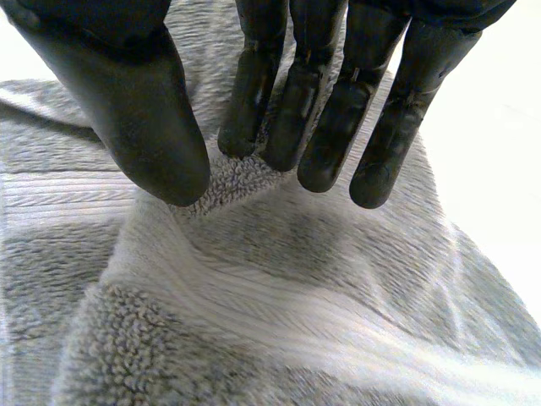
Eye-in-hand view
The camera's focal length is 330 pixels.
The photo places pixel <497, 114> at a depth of 633 mm.
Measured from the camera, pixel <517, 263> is 356 mm away.
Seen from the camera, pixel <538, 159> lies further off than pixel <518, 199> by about 80 mm.
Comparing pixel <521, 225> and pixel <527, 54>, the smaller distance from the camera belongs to pixel <521, 225>.
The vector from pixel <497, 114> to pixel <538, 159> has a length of 112 mm.
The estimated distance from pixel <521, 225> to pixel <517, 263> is 110 mm.
